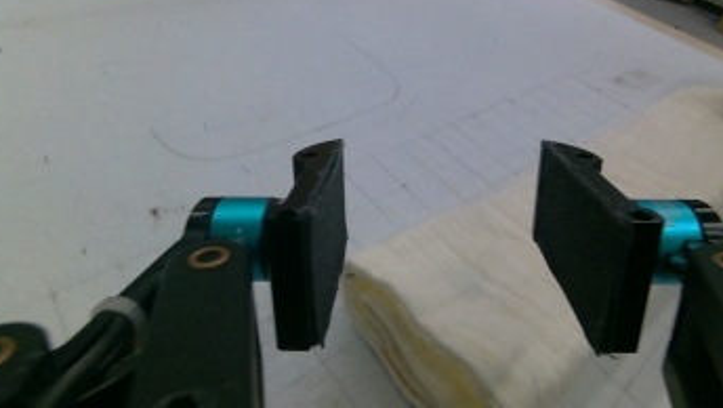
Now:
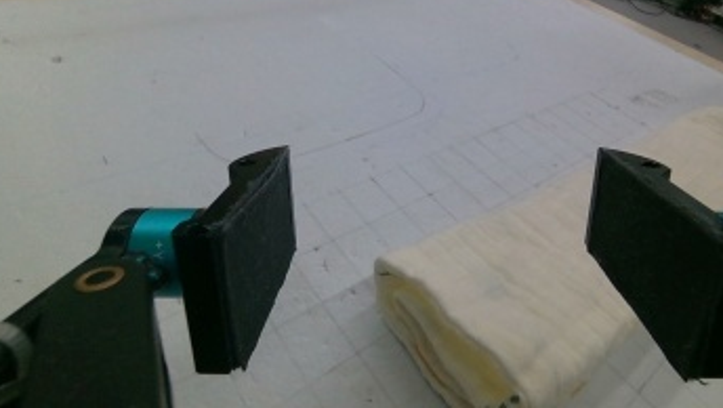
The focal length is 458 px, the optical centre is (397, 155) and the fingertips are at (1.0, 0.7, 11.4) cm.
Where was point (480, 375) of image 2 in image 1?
[454, 385]
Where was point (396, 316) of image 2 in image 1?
[365, 320]
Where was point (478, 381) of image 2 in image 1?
[451, 391]
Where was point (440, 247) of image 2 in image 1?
[411, 244]
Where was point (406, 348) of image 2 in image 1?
[376, 354]
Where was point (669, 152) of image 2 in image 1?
[653, 134]
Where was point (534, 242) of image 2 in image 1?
[513, 235]
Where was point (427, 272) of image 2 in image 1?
[395, 273]
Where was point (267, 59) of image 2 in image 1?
[231, 46]
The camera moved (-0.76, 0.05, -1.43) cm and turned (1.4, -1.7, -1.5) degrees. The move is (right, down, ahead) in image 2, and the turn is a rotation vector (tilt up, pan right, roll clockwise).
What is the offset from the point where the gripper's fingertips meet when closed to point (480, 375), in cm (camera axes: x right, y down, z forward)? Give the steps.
Same point in image 1: (454, 385)
Lens distortion: small
Without the rotation = (454, 385) rotated by (-1.4, 1.7, 1.5) degrees = (462, 402)
Shift in y = 402 - 375 = 27 px
Pixels from centre = 402 - 155 = 247 px
Depth = (focal length * move down - pixels from centre * move ahead) / shift = (458 * 0.05 - 247 * (-1.43)) / 27 = (22.9 - (-353.21)) / 27 = 376.11 / 27 = 13.9 cm
Right of the camera = (x - centre x) * depth / focal length = (480 - 397) * 13.9 / 458 = 2.5 cm
Down from the camera = (y - centre y) * depth / focal length = (375 - 155) * 13.9 / 458 = 6.7 cm
Offset = (right, down, depth) - fingertips = (2.5, 6.7, 13.9) - (1.0, 0.7, 11.4) = (1.5, 6.0, 2.5) cm
If I closed now, would that point be between the fingertips? no
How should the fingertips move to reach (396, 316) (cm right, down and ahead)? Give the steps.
Same point in image 1: (365, 320)
Lens distortion: small
Without the rotation = (365, 320) rotated by (-1.4, 1.7, 1.5) degrees = (374, 332)
Shift in x = 374 - 396 = -22 px
Pixels from centre = 374 - 397 = -23 px
Depth = (focal length * move right - pixels from centre * move ahead) / shift = (458 * (-0.76) - (-23) * (-1.43)) / (-22) = (-348.08 - 32.89) / (-22) = -380.97 / (-22) = 17.3 cm
Right of the camera = (x - centre x) * depth / focal length = (396 - 397) * 17.3 / 458 = 0.0 cm
Down from the camera = (y - centre y) * depth / focal length = (316 - 155) * 17.3 / 458 = 6.1 cm
Offset = (right, down, depth) - fingertips = (0.0, 6.1, 17.3) - (1.0, 0.7, 11.4) = (-1.0, 5.4, 5.9) cm
If I closed now, would that point be between the fingertips? no
